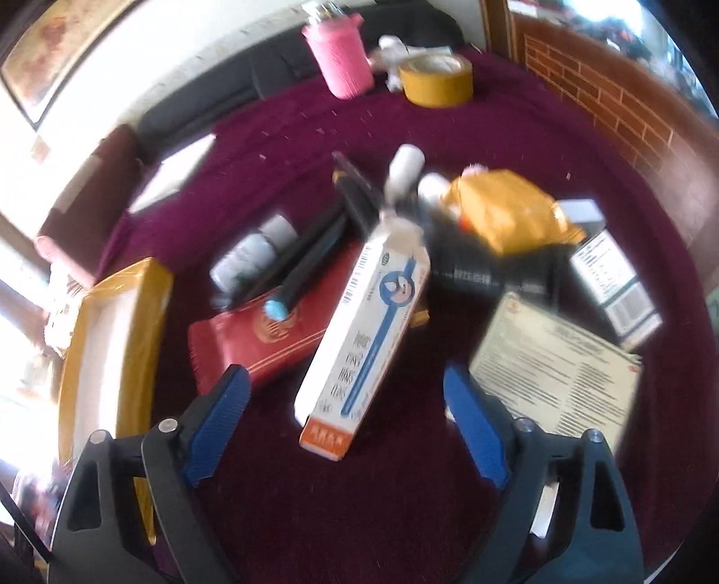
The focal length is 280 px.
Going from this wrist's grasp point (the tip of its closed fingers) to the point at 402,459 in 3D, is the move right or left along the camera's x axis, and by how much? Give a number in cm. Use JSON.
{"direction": "right", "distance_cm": 3.2}

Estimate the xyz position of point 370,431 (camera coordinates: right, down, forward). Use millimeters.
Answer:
(15, 83, 155)

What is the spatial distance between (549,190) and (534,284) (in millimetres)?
124

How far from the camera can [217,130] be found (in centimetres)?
47.7

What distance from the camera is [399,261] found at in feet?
0.46

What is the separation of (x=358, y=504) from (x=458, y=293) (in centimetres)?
15.2

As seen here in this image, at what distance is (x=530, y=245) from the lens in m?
0.12

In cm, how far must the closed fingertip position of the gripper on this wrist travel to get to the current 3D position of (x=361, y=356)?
1.6

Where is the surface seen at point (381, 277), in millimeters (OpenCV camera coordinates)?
(18, -9, 141)

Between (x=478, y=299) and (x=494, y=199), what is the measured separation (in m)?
0.07

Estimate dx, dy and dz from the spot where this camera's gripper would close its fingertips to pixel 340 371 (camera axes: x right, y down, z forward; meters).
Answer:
(-0.004, 0.003, 0.014)

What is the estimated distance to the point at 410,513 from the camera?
0.401ft

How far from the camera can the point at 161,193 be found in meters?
0.41

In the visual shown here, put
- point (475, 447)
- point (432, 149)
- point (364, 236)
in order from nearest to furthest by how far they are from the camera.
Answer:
point (475, 447)
point (364, 236)
point (432, 149)

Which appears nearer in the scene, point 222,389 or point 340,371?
point 222,389

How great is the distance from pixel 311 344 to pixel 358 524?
12.1 centimetres

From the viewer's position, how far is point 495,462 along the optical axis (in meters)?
0.06

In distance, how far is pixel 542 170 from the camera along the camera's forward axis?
0.652 ft

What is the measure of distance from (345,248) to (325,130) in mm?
229

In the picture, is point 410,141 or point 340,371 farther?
point 410,141

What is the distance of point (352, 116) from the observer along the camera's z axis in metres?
0.33

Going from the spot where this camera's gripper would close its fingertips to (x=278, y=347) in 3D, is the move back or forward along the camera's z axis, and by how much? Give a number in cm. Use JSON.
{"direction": "forward", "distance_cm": 4.3}

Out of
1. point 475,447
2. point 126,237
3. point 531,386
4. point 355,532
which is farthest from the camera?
point 126,237

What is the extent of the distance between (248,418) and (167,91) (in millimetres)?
1814

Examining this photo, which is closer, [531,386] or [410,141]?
[531,386]

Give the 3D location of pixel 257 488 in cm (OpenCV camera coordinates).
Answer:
(-6.2, 13.6, 15.3)

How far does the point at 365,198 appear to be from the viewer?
0.670 feet
